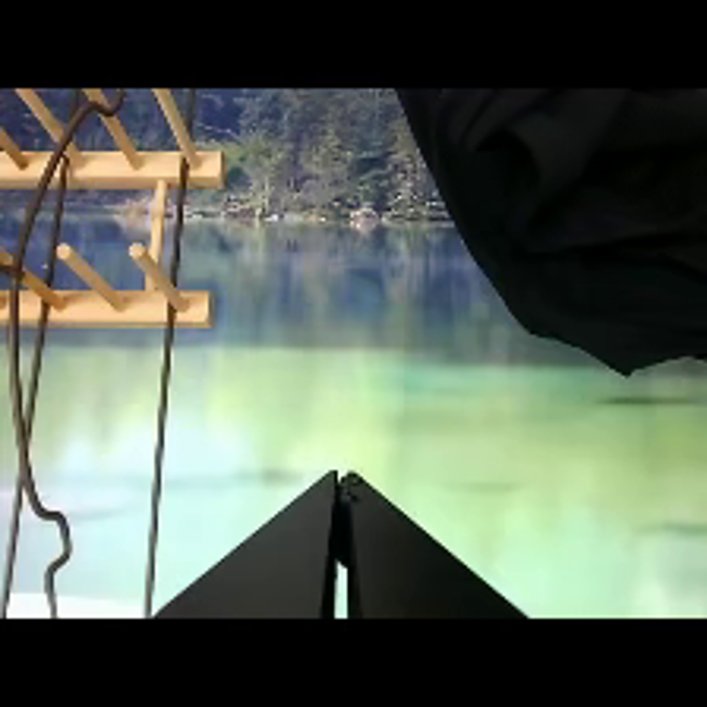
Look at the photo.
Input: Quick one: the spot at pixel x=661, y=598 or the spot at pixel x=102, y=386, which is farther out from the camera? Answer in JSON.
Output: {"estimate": "spot at pixel x=102, y=386"}
